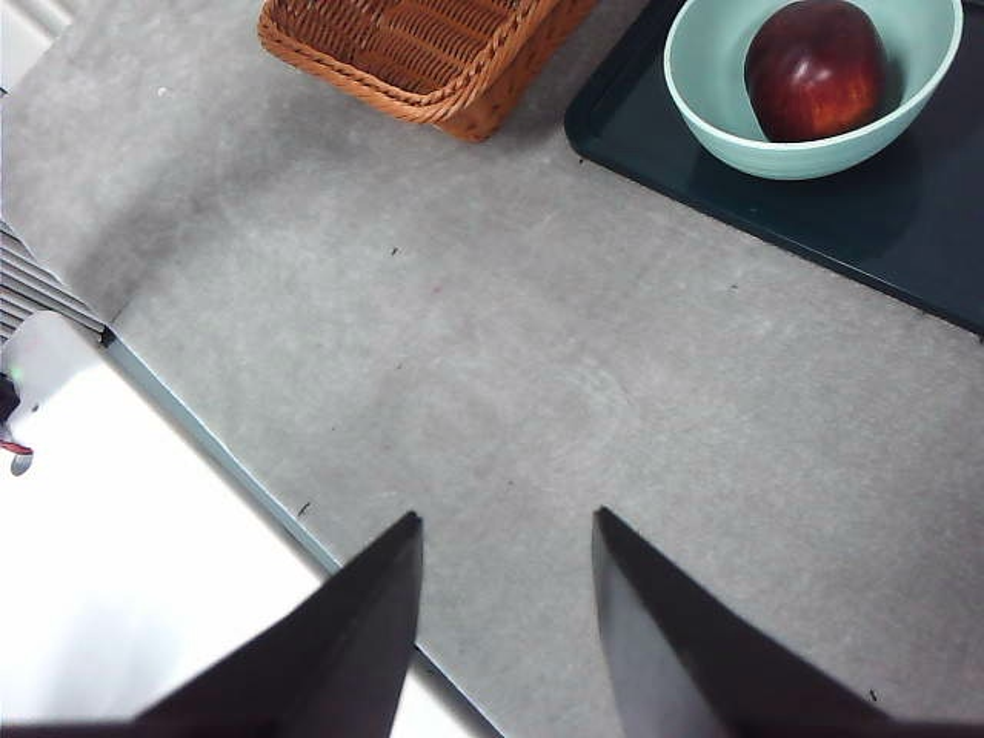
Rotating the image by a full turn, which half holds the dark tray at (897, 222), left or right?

right

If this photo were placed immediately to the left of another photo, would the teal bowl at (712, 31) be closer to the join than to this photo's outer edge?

yes

